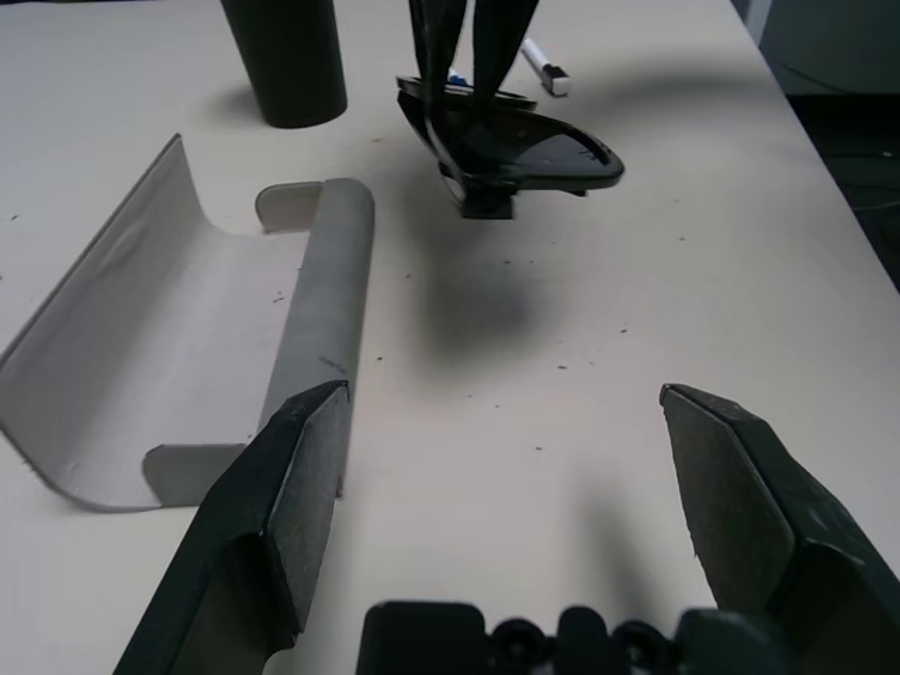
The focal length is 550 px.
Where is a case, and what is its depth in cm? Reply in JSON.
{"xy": [168, 352], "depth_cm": 21.7}
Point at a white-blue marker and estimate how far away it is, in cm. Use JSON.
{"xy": [542, 62], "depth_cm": 40.4}
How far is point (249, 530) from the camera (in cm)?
7.3
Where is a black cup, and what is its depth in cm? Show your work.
Position in the image: (287, 56)
Edge pixels: (245, 66), (339, 52)
Span in pixels = √((339 - 245)² + (66 - 52)²) = 95 px
True span ≈ 6.3 cm
Depth = focal length · true span / span in pixels = 550 · 6.3 / 95 = 36.5 cm
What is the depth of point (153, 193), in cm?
22.0
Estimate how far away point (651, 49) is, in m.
0.45
